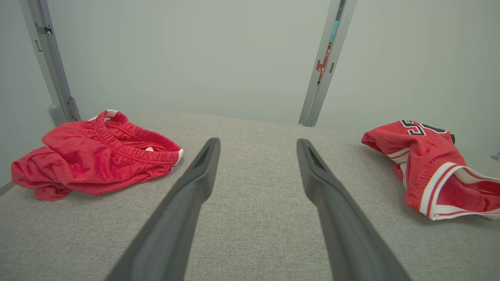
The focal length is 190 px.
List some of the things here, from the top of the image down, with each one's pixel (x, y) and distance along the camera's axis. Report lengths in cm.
red sports jersey: [107, 153]; 24.4 cm
red sports jersey: [437, 180]; 24.3 cm

